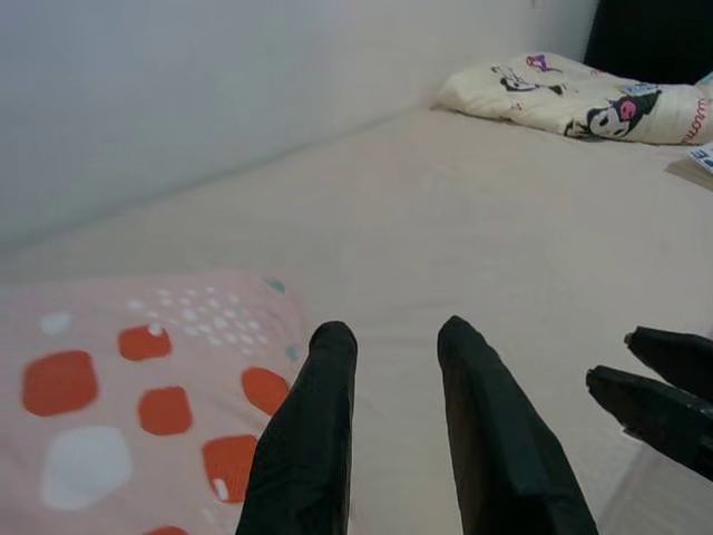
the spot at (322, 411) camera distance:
7.2 cm
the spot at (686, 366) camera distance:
23.2 cm
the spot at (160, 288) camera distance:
46.1 cm
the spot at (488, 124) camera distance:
120.4 cm
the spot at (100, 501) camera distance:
25.9 cm
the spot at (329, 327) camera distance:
10.7 cm
